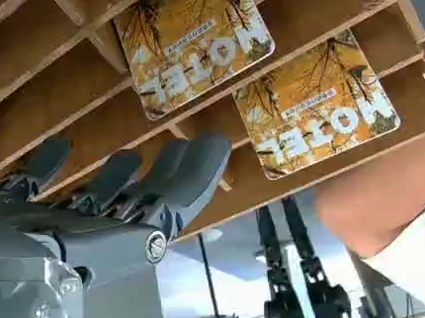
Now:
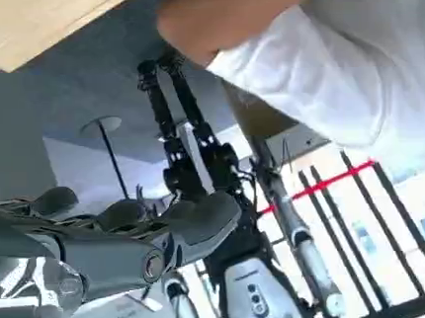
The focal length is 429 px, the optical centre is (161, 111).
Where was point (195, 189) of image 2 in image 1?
out of view
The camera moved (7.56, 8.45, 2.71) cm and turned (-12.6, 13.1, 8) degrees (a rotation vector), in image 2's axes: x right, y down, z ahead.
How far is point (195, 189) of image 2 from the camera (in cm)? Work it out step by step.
Same point in image 1: out of view, so can't triangulate
Estimated depth: about 202.4 cm
